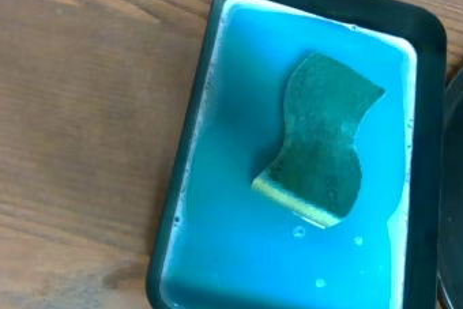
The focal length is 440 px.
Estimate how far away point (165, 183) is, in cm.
31.6
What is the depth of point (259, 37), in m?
0.36
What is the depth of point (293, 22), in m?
0.37
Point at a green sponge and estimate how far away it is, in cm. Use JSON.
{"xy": [311, 179], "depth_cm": 30.5}
